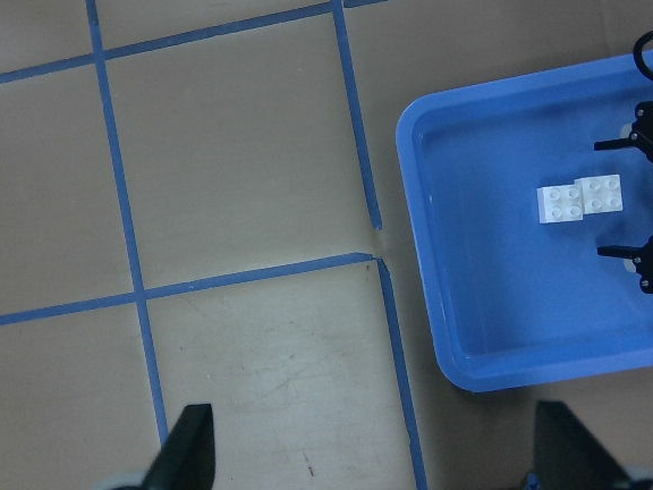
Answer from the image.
Operator: You're trying to reach the block at <558, 201>. Move left or right?
Robot: Right, judging by the image.
Operator: Range to the block at <558, 201> (cm)?
Robot: The block at <558, 201> sits about 46.6cm away.
